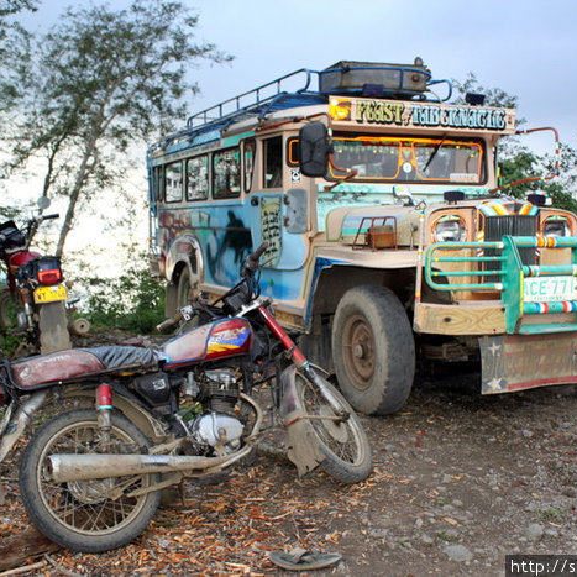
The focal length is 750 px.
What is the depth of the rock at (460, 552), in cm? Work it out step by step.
Edges: (445, 552), (472, 553)
Real size: about 12.5 cm
Size in pixels = sqrt((472 - 445)^2 + (553 - 552)^2) = 27 px
Depth = focal length * real size / size in pixels = 750 * 12.5 / 27 = 347.2 cm
